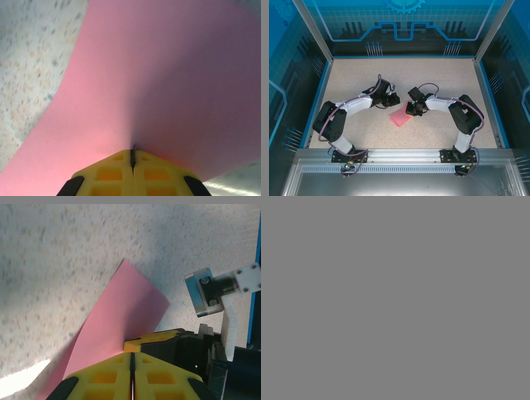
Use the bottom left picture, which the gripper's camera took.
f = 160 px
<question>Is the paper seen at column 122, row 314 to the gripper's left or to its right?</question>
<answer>left</answer>
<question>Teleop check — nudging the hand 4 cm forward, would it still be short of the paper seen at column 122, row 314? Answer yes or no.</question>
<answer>yes</answer>
